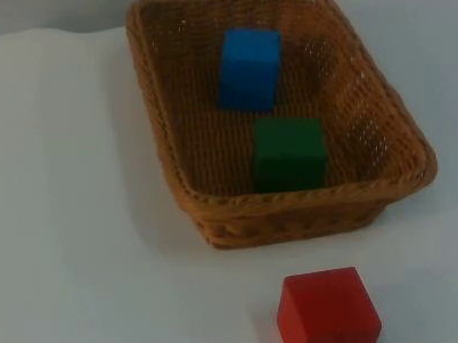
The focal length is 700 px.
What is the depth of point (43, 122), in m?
0.632
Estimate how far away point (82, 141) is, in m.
0.615
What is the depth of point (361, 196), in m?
0.481
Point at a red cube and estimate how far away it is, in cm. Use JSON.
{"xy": [328, 321], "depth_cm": 43.2}
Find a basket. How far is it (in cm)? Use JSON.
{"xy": [305, 209], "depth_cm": 48.3}
